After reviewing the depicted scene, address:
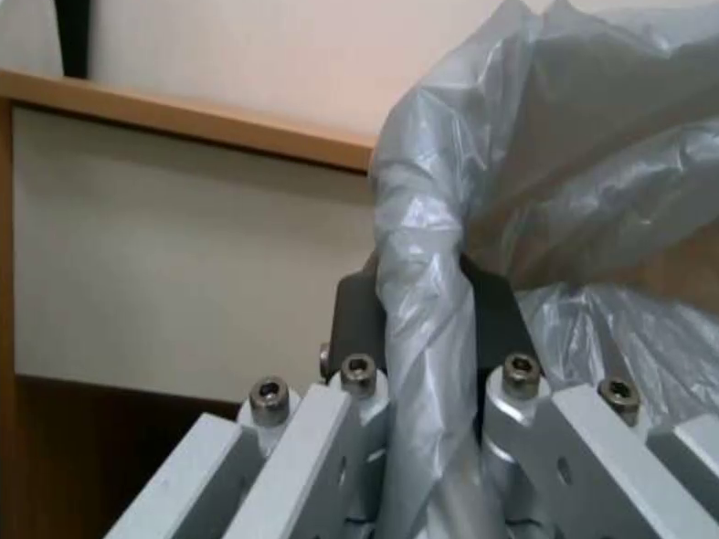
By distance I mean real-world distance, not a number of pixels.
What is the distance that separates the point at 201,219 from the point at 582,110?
25.5cm

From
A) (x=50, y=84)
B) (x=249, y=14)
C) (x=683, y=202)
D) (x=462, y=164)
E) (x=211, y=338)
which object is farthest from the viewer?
(x=249, y=14)

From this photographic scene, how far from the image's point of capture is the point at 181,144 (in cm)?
30.7

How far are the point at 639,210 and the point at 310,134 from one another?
20.1 centimetres

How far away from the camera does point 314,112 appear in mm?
626

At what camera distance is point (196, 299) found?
329 millimetres

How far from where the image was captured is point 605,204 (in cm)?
15.4

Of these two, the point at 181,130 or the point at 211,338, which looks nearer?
the point at 181,130

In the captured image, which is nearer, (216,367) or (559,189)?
(559,189)

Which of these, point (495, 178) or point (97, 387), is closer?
point (495, 178)

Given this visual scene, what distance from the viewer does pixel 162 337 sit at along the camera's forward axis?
0.333 m

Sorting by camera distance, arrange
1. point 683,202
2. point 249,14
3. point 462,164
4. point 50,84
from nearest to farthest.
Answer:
point 462,164 → point 683,202 → point 50,84 → point 249,14

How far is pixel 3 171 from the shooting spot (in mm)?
304

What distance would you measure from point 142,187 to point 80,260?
60 millimetres

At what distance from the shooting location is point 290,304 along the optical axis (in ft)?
1.100

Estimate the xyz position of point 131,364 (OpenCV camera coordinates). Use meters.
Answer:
(-0.168, 0.053, 0.336)

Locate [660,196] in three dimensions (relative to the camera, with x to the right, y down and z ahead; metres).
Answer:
(0.103, -0.019, 0.149)

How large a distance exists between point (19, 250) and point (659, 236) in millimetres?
377

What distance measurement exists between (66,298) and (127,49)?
0.372 m

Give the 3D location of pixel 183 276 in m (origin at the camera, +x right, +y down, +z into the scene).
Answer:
(-0.126, 0.004, 0.326)

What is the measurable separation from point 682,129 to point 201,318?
298 millimetres

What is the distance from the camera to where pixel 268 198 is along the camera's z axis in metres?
0.318

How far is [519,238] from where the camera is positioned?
16.6cm
